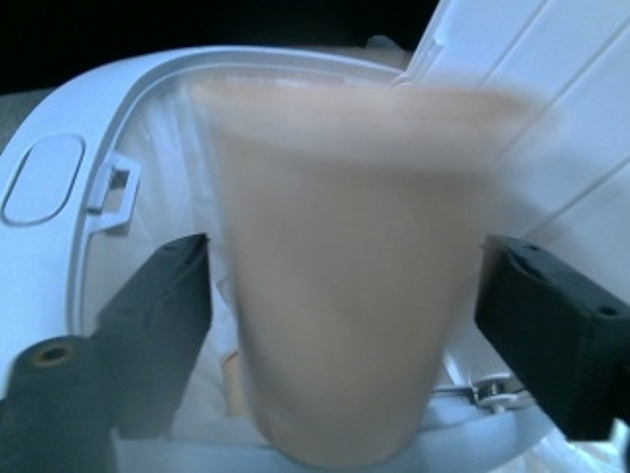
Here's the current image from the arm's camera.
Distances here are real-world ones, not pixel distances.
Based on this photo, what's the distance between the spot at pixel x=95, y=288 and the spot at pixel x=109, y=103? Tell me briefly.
Just about 0.08 m.
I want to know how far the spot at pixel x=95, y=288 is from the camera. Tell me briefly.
I'd say 0.14 m.
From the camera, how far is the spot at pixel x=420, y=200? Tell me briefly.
The depth is 0.09 m.
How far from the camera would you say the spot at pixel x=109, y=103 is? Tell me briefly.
The spot at pixel x=109, y=103 sits about 0.17 m away.
